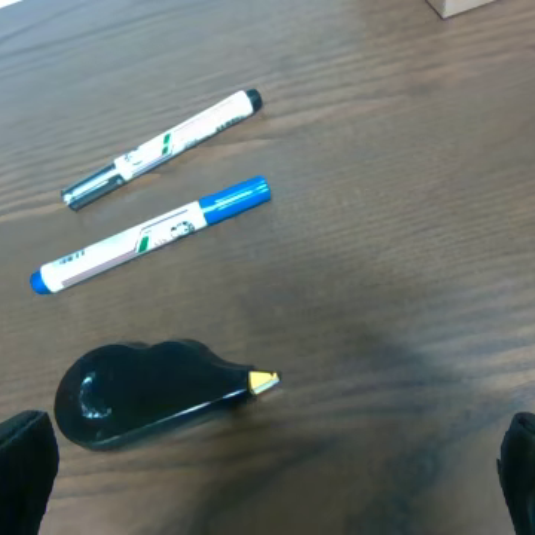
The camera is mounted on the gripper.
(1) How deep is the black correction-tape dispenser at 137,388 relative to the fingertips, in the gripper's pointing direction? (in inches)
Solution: The black correction-tape dispenser at 137,388 is 3.6 inches ahead.
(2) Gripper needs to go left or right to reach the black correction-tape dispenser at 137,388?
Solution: Looks like left.
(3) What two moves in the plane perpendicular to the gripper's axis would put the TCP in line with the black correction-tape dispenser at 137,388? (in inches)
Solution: It's 2.3 inches to the left and 2.5 inches down.
